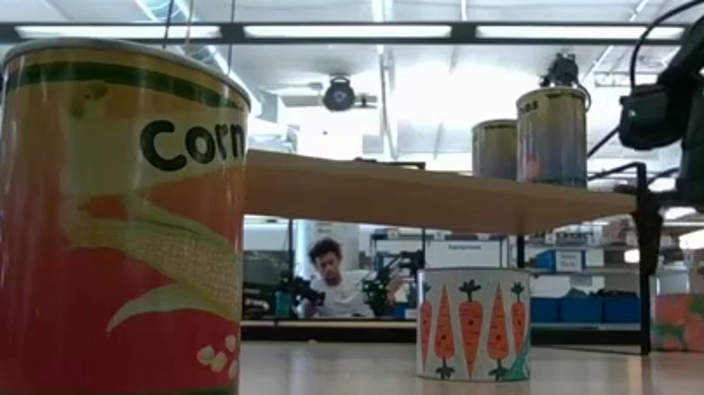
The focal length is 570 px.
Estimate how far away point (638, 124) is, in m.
0.65
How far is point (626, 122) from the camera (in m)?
0.66
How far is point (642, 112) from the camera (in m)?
0.64
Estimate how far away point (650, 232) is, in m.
0.62
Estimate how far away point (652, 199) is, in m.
0.62
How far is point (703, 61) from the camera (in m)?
0.59
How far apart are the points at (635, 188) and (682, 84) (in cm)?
12.7
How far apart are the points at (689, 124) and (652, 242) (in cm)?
12.9
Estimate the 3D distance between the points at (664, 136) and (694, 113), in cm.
4.8
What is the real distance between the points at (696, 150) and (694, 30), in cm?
12.5
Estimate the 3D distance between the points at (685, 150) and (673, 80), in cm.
8.1
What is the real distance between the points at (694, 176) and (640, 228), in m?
0.07
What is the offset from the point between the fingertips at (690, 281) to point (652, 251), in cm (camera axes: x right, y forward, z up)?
-3.2, 1.9, 3.1
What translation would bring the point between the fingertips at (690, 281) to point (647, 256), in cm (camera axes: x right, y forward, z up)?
-3.8, 1.8, 2.6
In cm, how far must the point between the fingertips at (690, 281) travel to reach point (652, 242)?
5.6
